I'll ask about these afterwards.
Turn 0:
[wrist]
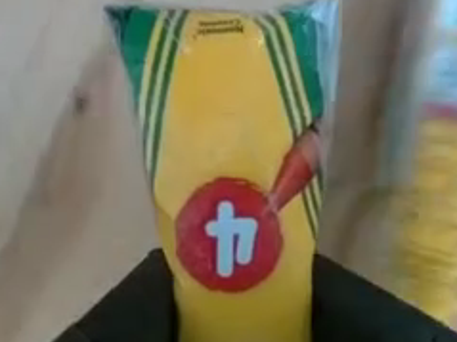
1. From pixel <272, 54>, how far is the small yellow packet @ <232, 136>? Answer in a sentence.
distance from pixel <272, 54> to the small yellow packet @ <232, 136> is roughly 0.012 m
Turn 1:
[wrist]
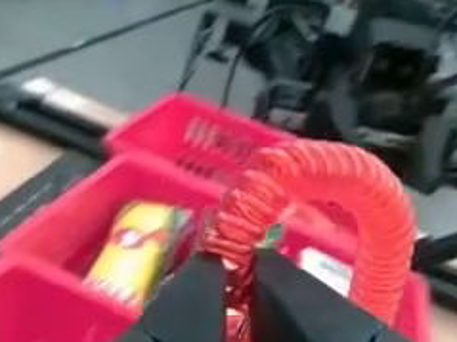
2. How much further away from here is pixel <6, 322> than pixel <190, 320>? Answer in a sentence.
The extra depth of pixel <6, 322> over pixel <190, 320> is 0.126 m.
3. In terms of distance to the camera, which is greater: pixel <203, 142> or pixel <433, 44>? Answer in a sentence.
Comparing pixel <203, 142> with pixel <433, 44>, the object at greater depth is pixel <433, 44>.
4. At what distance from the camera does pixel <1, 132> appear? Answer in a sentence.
Relative to the camera, pixel <1, 132> sits at a depth of 0.710 m.
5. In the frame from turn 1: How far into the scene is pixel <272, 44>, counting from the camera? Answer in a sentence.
The range from the camera to pixel <272, 44> is 0.819 m.
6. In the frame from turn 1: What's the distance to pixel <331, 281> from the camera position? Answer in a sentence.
Looking through the camera, pixel <331, 281> is about 0.263 m away.
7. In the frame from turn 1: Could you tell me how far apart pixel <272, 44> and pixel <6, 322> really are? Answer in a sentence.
Between pixel <272, 44> and pixel <6, 322>, the distance is 0.667 m.
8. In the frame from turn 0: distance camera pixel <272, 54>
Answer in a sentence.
The distance from the camera to pixel <272, 54> comes out to 0.084 m.
